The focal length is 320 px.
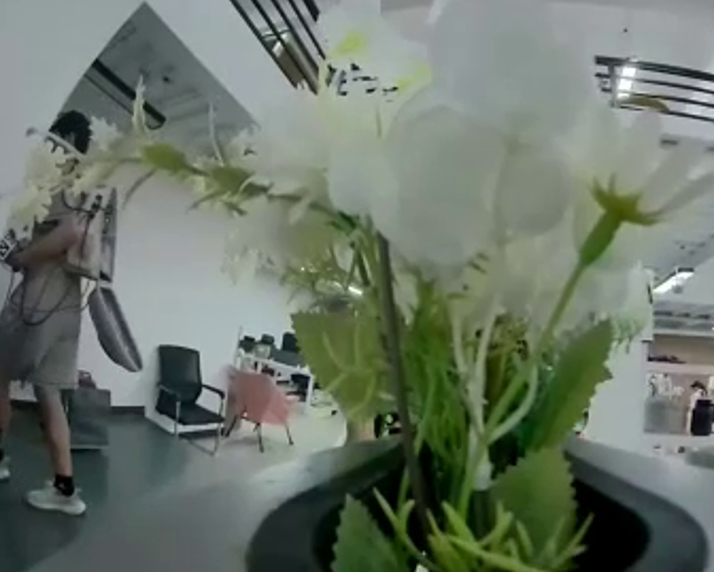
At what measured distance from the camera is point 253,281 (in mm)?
4045

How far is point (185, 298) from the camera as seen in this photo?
3.242 meters

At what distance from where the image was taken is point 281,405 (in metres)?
3.743

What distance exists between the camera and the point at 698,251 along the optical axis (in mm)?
2124

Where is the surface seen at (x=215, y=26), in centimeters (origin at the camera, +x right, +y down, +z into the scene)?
(-96.0, -149.9, 165.8)

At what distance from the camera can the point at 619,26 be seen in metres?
2.665

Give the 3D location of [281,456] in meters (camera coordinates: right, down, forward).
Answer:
(-0.850, 1.731, 3.257)

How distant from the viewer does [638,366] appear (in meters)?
1.214

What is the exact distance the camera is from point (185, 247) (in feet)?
10.462

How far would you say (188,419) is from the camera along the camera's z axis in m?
2.693

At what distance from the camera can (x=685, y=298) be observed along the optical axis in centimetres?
121.6

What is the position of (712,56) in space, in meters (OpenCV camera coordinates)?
(4.412, -3.214, 1.890)
